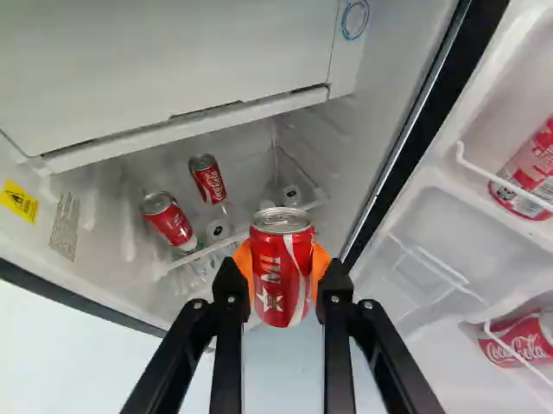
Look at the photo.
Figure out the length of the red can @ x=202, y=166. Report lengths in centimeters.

11.0 cm

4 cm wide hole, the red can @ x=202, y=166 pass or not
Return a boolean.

False

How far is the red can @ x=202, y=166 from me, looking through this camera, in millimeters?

413 mm

